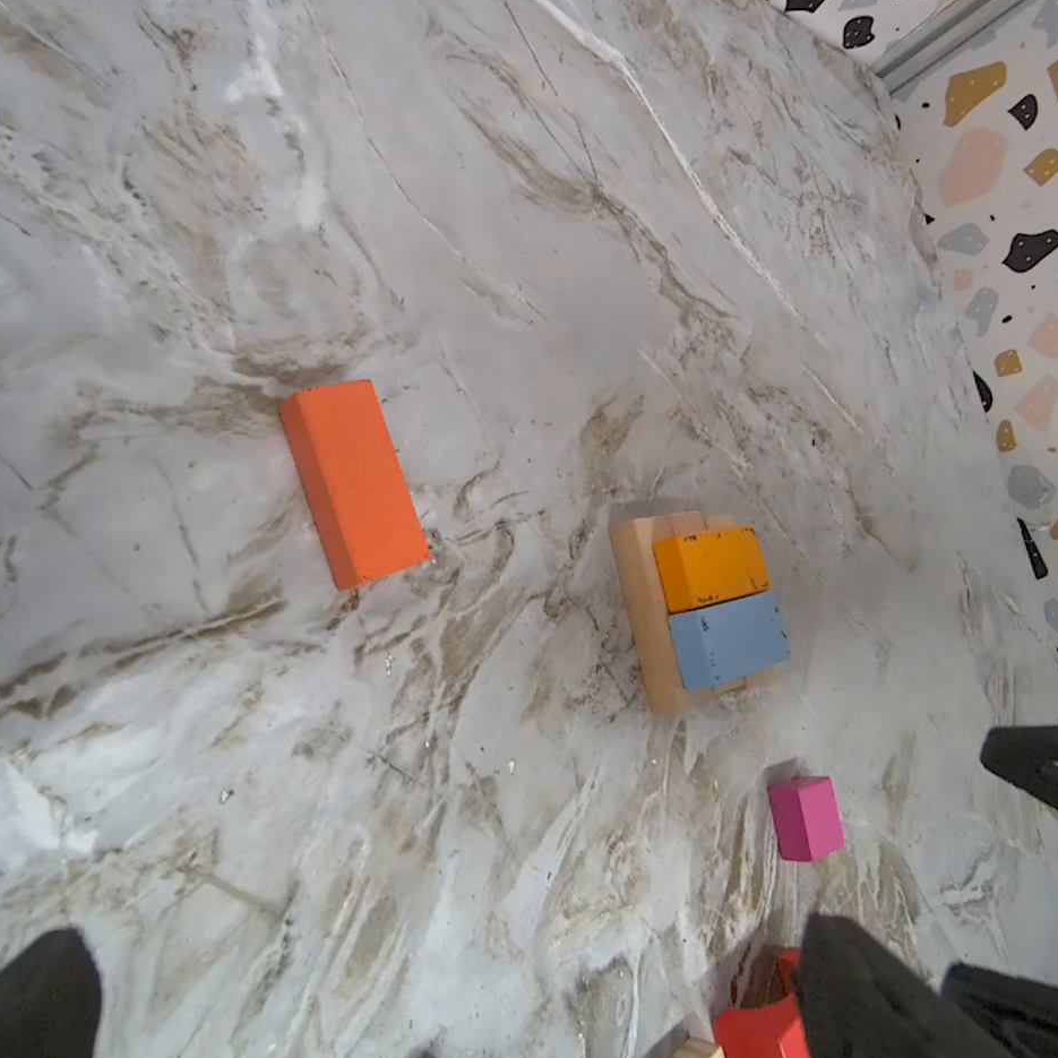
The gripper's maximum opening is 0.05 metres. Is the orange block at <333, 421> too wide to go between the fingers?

No.

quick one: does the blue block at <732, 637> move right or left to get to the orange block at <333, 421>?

left

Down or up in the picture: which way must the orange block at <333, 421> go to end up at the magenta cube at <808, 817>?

down

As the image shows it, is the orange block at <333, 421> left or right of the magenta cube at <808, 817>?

left

